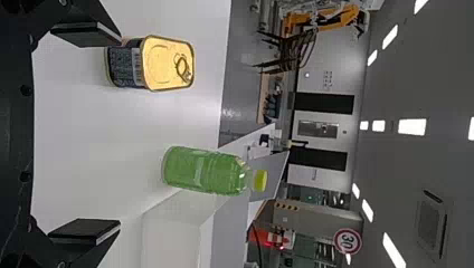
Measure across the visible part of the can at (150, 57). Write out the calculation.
Physical size ≈ 5.2 cm
Opposite edges: (150, 36), (150, 89)
Apparent size = 89 - 36 = 53 px
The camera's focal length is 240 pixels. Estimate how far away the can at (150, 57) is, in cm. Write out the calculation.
Depth = focal length * physical size / apparent size = 240 * 5.2 / 53 = 23.5 cm
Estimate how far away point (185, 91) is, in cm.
40.3
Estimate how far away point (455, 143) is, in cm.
297.3
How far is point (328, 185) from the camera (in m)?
8.33
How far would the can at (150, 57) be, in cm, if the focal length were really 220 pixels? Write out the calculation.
Depth = focal length * physical size / apparent size = 220 * 5.2 / 53 = 21.6 cm
